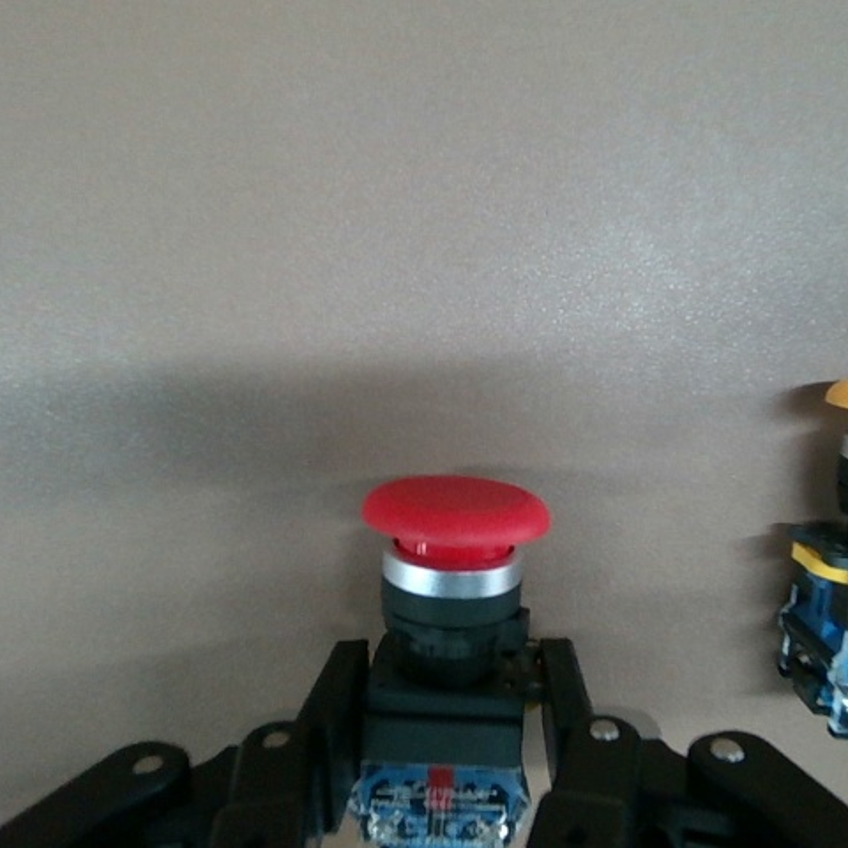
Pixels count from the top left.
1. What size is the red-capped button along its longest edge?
Approximately 4 cm.
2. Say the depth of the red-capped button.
The red-capped button sits about 13 cm away.
